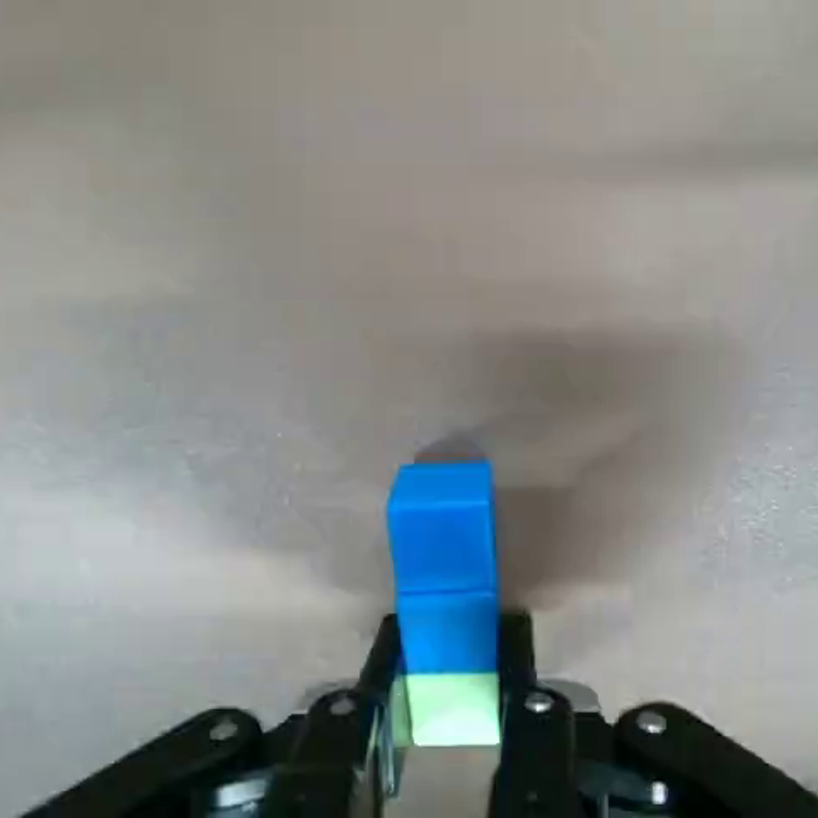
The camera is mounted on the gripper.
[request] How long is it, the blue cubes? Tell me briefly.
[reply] Along its longest axis, the blue cubes measure 5.7 centimeters.
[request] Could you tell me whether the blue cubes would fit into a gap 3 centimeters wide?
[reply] yes
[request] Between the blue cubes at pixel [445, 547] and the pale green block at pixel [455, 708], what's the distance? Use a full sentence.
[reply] The estimated distance from the pale green block to the blue cubes is 3.5 centimeters.
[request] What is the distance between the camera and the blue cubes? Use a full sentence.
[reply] The range from the camera to the blue cubes is 12.2 centimeters.
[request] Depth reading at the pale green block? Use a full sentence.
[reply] The image puts the pale green block at a depth of 13.2 centimeters.
